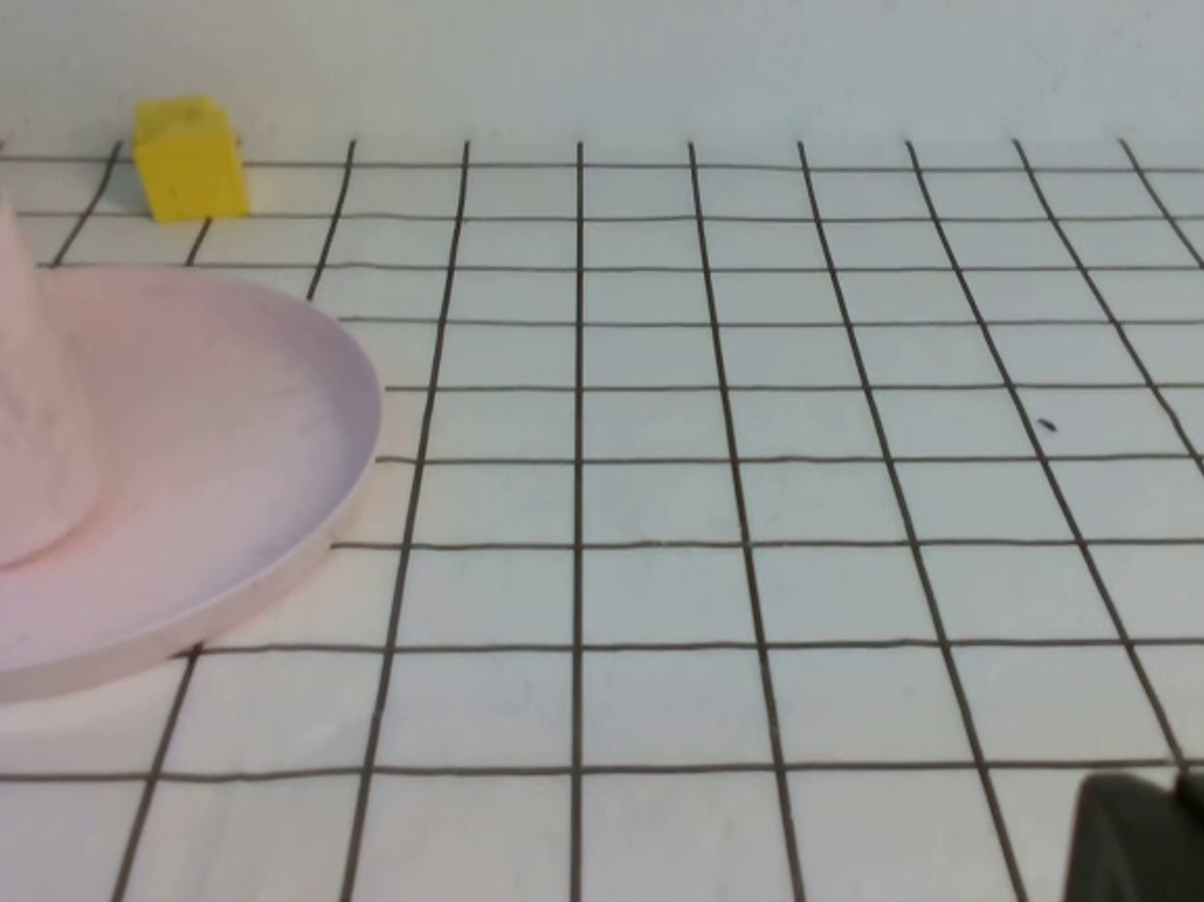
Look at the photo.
> How far does the yellow block at pixel (184, 159) lie from the point of view of this shot in inches? Reply in plain English.
20.2 inches or so.
> depth of the gridded table at pixel (834, 523)
Measure in inches. Reply in plain English.
It's about 16.0 inches away.
> Estimate the yellow block at pixel (184, 159)'s real width, not how big it looks in the image. Measure in inches. Reply in plain English.
1.6 inches
